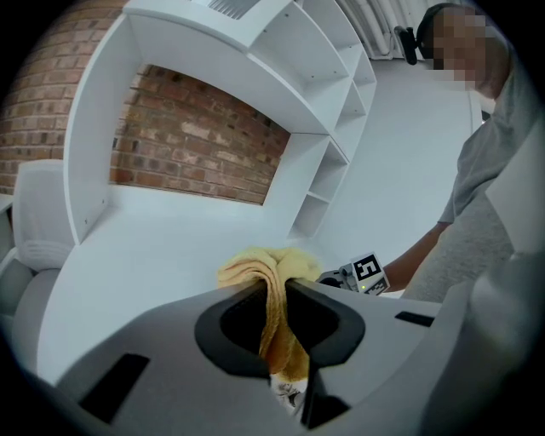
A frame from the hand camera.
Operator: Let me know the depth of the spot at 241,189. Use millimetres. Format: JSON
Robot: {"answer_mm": 680}
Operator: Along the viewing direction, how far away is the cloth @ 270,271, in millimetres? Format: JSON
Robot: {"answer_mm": 100}
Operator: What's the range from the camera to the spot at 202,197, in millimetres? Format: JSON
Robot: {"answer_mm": 496}
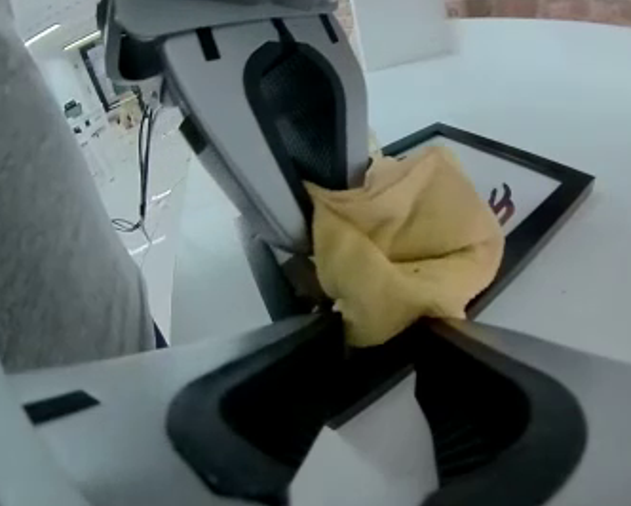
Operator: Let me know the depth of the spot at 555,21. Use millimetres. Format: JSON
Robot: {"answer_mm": 253}
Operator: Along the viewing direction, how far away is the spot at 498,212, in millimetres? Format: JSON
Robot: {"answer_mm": 151}
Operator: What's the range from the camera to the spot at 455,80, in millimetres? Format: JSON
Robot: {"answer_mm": 354}
